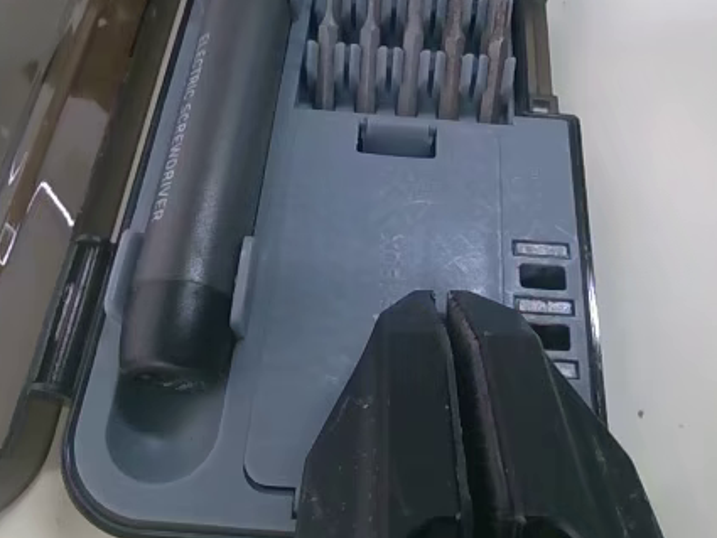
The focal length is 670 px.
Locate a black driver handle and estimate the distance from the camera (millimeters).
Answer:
[188,193], 100 millimeters

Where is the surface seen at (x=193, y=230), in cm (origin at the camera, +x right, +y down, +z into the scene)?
(-2.4, -0.6, 9.7)

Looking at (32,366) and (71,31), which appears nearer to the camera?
(32,366)

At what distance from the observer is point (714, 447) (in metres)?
0.107

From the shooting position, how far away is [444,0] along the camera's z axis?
5.10 inches

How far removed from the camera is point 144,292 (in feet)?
0.305

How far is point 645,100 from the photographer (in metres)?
0.140

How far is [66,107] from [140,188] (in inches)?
1.39

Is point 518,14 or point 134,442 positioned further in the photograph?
point 518,14

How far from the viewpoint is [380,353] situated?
77mm

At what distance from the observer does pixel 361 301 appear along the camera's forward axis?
10.2cm

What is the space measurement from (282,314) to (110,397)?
1.06 inches

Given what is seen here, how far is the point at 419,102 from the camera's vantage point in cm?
12.4

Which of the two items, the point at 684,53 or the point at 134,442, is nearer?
the point at 134,442

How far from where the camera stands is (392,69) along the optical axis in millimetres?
124

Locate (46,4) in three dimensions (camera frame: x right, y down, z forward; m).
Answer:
(-0.065, -0.056, 0.140)

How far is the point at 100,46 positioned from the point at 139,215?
5.2 cm
